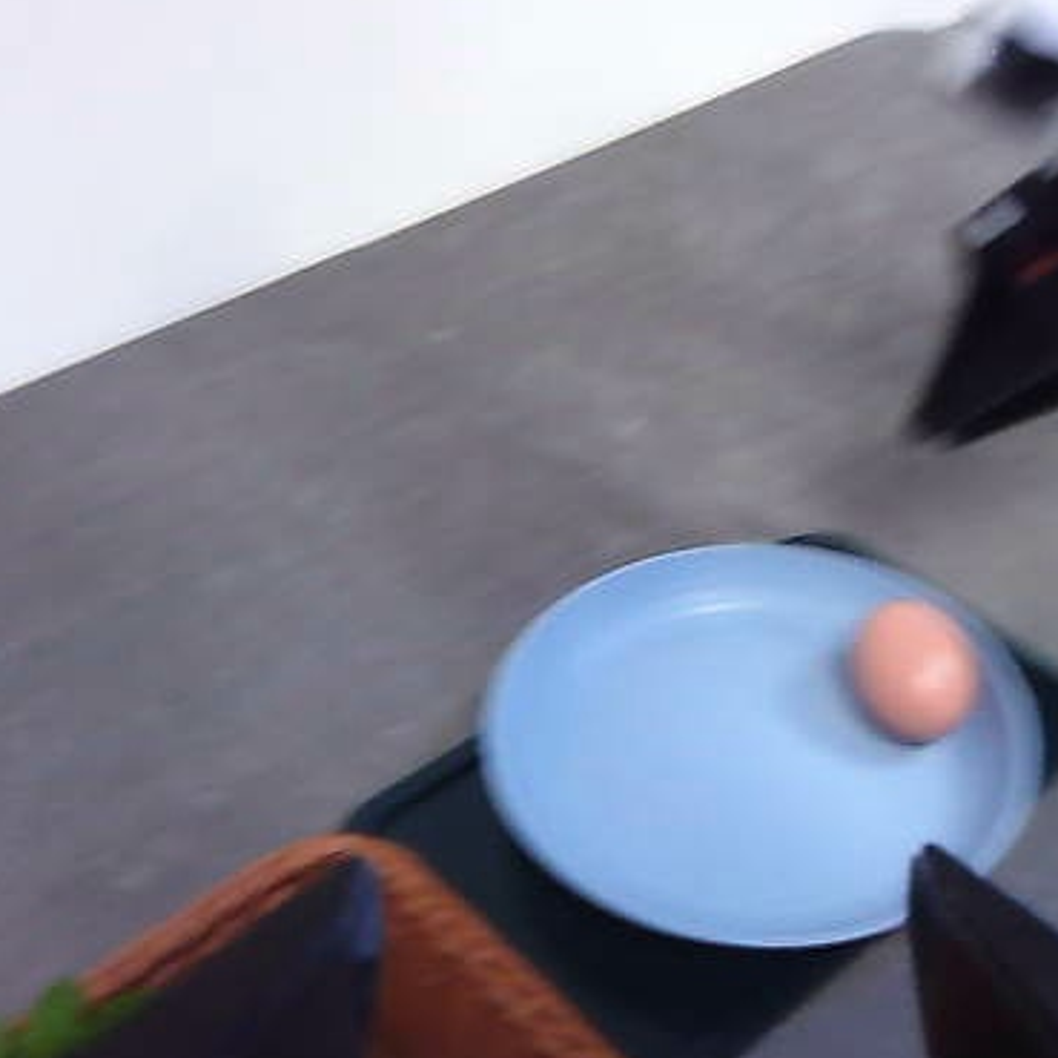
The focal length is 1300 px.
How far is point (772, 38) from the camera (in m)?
1.02
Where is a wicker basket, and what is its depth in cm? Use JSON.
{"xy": [474, 1036], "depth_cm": 38.2}
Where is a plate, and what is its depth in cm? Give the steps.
Pixel: (683, 761)
Edge pixels: (480, 762), (1044, 732)
Span in pixels = √((1044 − 480)² + (762 − 732)²) = 565 px
Actual span ≈ 22.0 cm
Depth = focal length × actual span / span in pixels = 1300 × 22.0 / 565 = 50.6 cm
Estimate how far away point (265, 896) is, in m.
0.40
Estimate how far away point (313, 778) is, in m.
0.52
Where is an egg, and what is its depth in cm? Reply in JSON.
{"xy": [918, 669], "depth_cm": 50.5}
